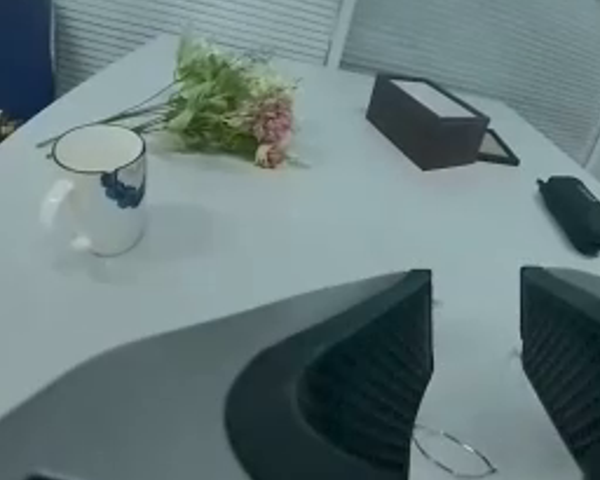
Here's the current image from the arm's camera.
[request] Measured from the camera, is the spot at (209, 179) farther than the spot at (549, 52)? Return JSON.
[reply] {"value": false}
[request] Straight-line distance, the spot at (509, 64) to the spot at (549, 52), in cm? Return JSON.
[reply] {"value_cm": 15.9}
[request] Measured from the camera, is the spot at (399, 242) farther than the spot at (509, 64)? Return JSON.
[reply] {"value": false}
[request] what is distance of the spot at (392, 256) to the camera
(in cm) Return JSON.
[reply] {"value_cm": 39.5}
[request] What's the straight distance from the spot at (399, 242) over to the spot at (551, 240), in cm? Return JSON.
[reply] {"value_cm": 22.8}
